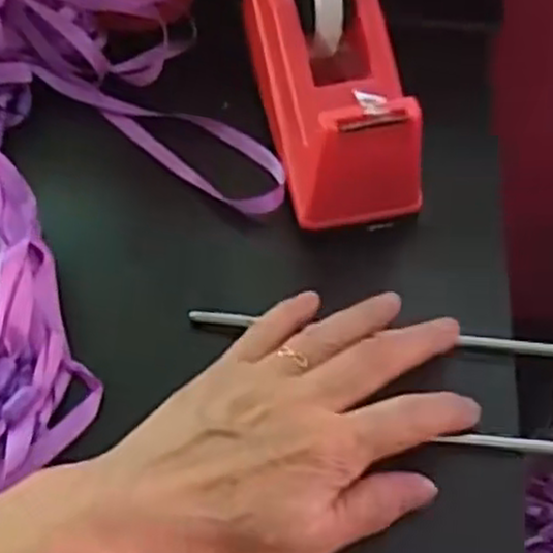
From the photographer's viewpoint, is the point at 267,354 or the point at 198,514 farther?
the point at 267,354

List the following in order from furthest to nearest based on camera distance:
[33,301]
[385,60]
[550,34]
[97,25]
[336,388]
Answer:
[550,34]
[97,25]
[385,60]
[33,301]
[336,388]

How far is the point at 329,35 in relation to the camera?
387 millimetres

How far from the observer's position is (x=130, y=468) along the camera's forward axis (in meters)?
0.276

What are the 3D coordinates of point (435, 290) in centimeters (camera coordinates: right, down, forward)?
(9.6, 0.9, 48.6)

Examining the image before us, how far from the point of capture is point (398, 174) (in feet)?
1.215

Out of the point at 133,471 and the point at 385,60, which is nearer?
the point at 133,471

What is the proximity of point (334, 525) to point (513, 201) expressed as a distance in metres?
0.355

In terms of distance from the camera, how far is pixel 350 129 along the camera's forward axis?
1.134 feet

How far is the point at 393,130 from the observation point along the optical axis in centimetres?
35.3

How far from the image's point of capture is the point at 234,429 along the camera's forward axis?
29.2 centimetres

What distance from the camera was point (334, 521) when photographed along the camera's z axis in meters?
0.287

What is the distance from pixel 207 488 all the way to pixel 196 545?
0.77 inches

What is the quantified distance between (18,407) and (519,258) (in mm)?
383

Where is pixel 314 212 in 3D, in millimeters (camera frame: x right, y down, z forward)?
(18, -30, 376)

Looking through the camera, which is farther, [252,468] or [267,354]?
[267,354]

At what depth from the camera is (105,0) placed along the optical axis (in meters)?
0.455

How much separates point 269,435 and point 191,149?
270mm

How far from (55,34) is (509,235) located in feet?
1.090

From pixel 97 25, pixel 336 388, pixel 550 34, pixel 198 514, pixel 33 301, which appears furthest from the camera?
pixel 550 34

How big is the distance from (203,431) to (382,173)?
14.9 centimetres

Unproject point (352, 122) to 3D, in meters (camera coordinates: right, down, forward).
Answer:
(0.032, -0.065, 0.345)

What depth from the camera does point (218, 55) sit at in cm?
57.1
